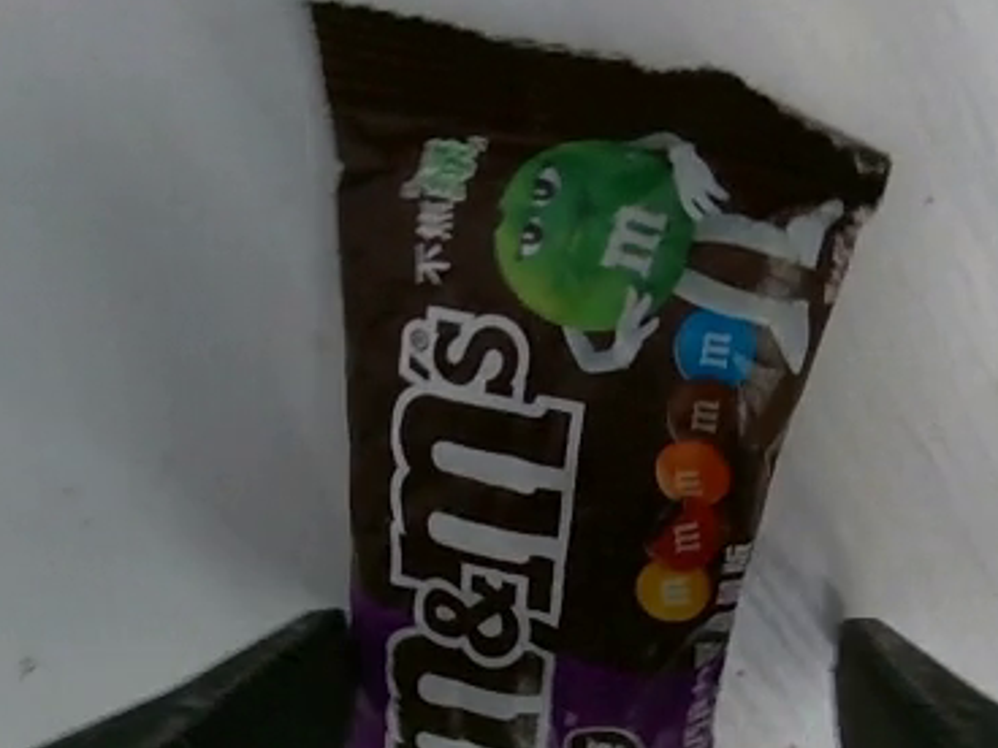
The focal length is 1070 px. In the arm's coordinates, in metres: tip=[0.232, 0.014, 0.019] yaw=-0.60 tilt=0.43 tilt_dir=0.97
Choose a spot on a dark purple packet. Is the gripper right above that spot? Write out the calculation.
Dark purple packet: at (597, 250)
Going straight down, the gripper lands at: (589, 639)
Gap right in the picture ≈ 0.003 m
Gap up in the picture ≈ 0.056 m
Picture right, in the arm's axes = (cos(yaw), sin(yaw)) = (cos(-0.60), sin(-0.60)) = (0.825, -0.565)
Picture up, in the arm's axes = (-sin(yaw), cos(yaw)) = (0.565, 0.825)
Move = gap right × picture right + gap up × picture up = 0.003 × (0.825, -0.565) + 0.056 × (0.565, 0.825) = (0.034, 0.045) m
Goal = tip + move = (0.232, 0.014) + (0.034, 0.045) = (0.266, 0.059) m
Distance to move = √(0.034² + 0.045²) = 0.056 m
Lined up (within 0.02 m)? 0.056 ≥ 0.02, so no
